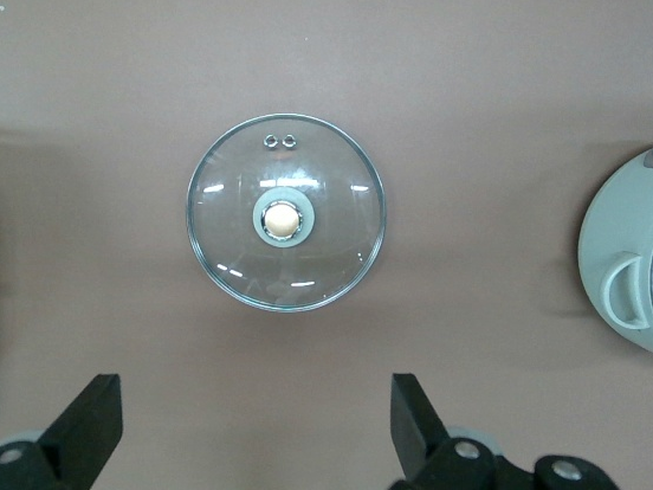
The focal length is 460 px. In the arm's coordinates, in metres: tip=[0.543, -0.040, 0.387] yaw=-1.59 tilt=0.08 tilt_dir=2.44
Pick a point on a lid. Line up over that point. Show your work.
Lid: at (286, 206)
Where the gripper would land: (292, 220)
Error right in the image ≈ -0.006 m
Error up in the image ≈ 0.016 m
Image right, in the arm's axes = (cos(yaw), sin(yaw)) = (cos(-1.59), sin(-1.59)) = (-0.019, -1.000)
Image up, in the arm's axes = (-sin(yaw), cos(yaw)) = (1.000, -0.019)
Move = error right · image right + error up · image up = -0.006 · (-0.019, -1.000) + 0.016 · (1.000, -0.019) = (0.016, 0.006) m
Target = tip + move = (0.543, -0.040) + (0.016, 0.006) = (0.559, -0.034) m
Distance to move = √(0.016² + 0.006²) = 0.017 m
Lined up before moving (within 0.02 m)? 0.017 < 0.02, so yes
